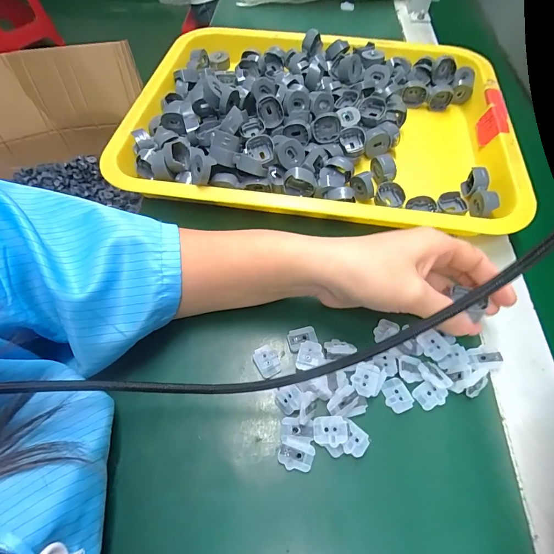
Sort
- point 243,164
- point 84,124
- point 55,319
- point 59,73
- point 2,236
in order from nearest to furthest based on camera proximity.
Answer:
point 2,236, point 55,319, point 243,164, point 59,73, point 84,124

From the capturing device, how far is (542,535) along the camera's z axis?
0.190m

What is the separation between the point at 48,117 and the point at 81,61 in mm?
212

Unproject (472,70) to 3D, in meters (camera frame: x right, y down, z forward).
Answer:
(0.228, -0.241, 0.390)

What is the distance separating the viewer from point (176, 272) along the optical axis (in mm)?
217

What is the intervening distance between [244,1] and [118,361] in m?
0.614

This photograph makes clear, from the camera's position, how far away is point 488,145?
13.37 inches

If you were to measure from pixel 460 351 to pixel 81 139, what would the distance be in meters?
1.212

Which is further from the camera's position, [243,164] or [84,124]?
[84,124]

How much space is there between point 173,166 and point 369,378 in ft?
0.787

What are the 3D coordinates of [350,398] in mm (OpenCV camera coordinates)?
(47, 78, 216)

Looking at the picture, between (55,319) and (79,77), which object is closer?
(55,319)

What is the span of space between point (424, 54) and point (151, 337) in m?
0.452

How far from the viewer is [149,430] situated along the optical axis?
0.728 ft

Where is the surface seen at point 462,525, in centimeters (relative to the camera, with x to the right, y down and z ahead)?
(11.3, 15.2, 20.5)

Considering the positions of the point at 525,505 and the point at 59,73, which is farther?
the point at 59,73

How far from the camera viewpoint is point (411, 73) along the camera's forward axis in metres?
0.399

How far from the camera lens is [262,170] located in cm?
29.9

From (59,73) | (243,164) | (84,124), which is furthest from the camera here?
(84,124)

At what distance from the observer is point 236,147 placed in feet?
0.985

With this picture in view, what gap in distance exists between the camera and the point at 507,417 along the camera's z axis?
8.80 inches

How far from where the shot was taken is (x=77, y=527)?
0.523ft

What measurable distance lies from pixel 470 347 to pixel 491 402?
0.038 metres
